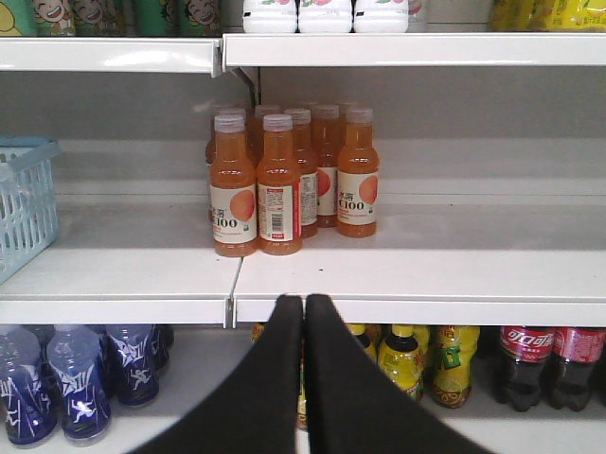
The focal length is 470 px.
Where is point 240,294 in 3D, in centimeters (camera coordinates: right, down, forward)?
(-7.3, 10.0, 57.7)

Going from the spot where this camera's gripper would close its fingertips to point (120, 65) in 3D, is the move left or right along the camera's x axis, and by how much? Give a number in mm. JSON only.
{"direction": "left", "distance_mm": 176}

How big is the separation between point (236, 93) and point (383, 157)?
291mm

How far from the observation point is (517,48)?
1.493ft

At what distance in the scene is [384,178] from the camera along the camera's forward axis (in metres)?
0.876

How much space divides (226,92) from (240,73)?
2.18 inches

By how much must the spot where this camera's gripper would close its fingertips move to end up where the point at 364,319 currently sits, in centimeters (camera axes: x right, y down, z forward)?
(7.8, 9.9, 45.1)

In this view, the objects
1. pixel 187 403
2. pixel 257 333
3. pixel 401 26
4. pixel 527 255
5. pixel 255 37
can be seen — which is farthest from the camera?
pixel 187 403

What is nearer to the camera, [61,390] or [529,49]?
[529,49]

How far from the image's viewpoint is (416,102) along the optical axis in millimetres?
826

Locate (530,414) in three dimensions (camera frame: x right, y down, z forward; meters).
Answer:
(0.383, 0.335, 0.782)

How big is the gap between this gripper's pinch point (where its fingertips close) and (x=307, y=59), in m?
0.384

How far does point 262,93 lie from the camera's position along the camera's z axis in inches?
32.76

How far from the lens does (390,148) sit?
856 mm

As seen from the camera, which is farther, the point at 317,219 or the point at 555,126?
the point at 555,126

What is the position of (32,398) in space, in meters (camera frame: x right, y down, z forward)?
(-0.400, 0.278, 0.708)

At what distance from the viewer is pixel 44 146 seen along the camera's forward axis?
64.9cm

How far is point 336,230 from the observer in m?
0.762

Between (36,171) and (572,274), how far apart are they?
73.2 cm

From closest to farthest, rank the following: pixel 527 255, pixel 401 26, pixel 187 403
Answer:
pixel 401 26 → pixel 527 255 → pixel 187 403

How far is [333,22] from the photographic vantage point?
0.533m

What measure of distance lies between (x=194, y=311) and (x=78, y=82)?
0.497 m

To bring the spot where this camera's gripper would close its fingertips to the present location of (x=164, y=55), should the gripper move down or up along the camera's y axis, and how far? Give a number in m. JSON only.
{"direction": "up", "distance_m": 0.187}

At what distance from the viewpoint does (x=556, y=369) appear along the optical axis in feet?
2.525

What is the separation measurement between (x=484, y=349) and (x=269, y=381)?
2.888 feet

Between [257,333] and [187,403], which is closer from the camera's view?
[257,333]

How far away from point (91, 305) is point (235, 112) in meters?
0.303
